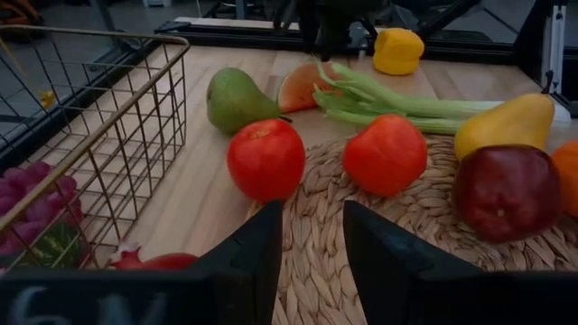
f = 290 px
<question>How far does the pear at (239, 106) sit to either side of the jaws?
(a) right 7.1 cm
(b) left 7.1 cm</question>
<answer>(b)</answer>
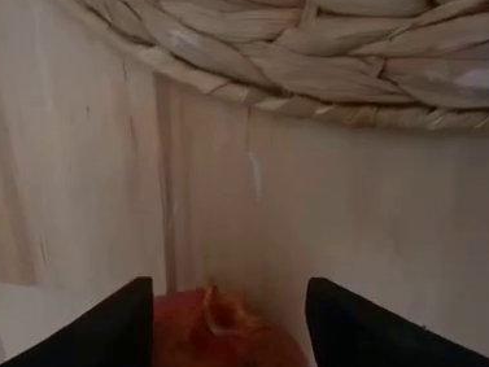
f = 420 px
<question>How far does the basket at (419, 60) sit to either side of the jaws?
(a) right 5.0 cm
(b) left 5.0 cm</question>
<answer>(a)</answer>
